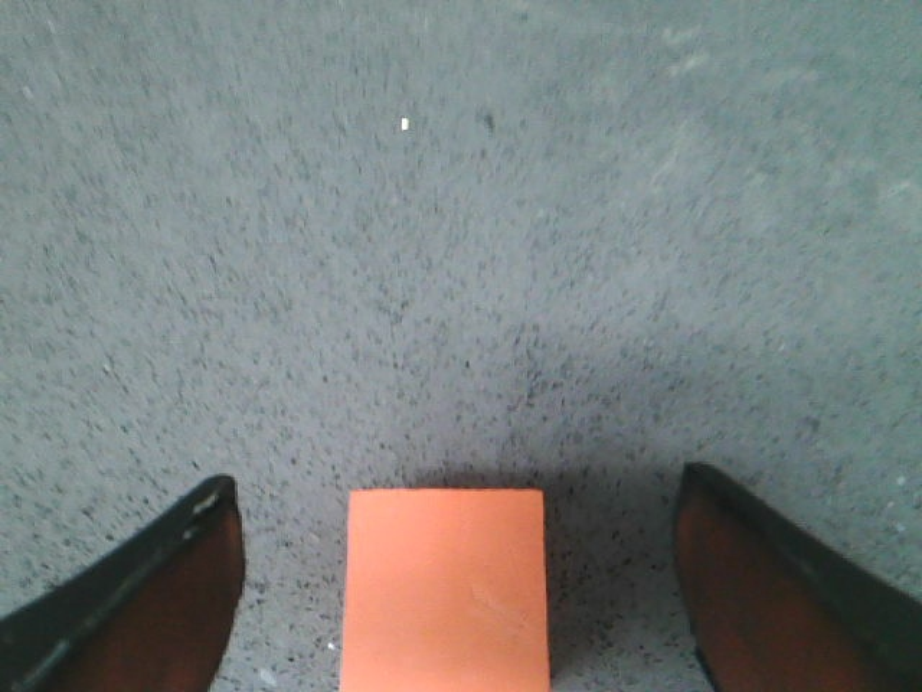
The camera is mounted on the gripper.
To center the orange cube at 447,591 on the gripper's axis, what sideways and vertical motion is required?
Left 0.6 cm, down 7.1 cm
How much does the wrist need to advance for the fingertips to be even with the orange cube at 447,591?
Around 6.7 cm
